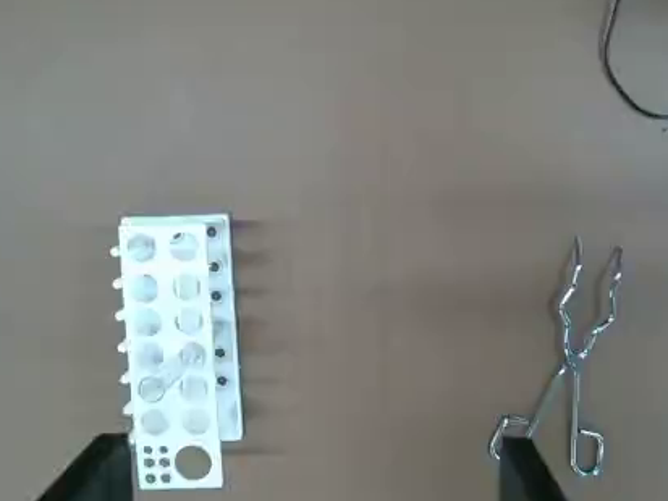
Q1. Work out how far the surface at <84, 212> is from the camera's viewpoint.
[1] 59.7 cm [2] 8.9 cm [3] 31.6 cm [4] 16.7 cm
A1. 1

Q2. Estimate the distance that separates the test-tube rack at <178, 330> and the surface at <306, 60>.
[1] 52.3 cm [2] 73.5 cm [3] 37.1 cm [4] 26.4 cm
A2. 4

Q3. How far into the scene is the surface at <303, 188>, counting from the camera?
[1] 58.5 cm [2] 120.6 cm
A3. 1

